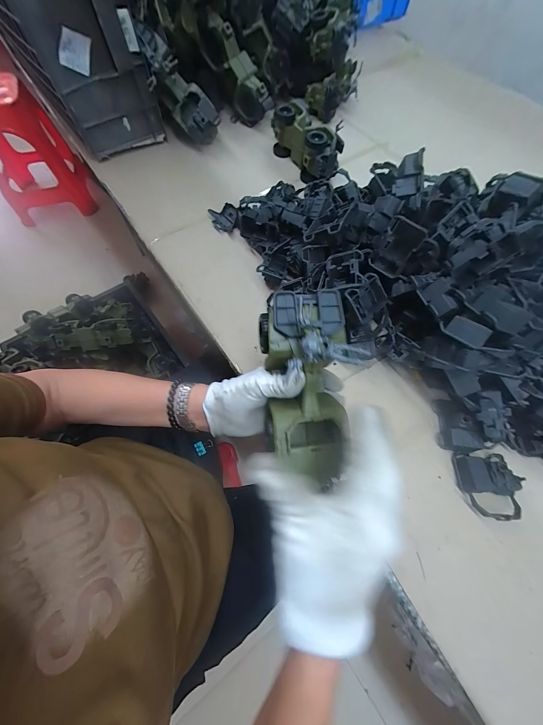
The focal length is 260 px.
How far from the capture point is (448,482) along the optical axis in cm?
33.5

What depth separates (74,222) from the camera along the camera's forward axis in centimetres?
137.7

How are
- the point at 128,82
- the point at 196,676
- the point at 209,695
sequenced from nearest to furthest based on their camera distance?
the point at 196,676, the point at 128,82, the point at 209,695

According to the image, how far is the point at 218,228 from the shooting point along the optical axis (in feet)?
1.64

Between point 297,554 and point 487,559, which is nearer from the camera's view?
point 297,554

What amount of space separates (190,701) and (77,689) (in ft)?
3.21

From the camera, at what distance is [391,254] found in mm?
352

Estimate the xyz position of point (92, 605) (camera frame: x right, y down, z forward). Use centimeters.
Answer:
(-12.7, 17.3, 18.4)

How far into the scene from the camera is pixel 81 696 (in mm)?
149

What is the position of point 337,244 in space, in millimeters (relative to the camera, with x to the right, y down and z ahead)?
(96, -171, 374)

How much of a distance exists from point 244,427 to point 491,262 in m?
0.35

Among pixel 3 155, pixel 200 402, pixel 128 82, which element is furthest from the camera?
pixel 3 155

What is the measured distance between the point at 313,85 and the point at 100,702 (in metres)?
1.02

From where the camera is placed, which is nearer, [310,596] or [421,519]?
[310,596]

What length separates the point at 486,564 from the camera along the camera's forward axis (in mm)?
302

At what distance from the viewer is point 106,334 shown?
65.8 centimetres

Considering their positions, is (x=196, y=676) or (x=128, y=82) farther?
(x=128, y=82)

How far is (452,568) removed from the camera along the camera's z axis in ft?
0.98

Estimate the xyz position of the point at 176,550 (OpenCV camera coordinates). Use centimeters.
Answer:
(-10.3, 20.2, 27.8)

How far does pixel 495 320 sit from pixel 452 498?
0.738 feet

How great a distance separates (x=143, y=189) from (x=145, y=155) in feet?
0.25

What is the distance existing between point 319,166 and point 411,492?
2.018ft

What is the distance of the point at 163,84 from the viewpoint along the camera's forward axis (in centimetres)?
51.8
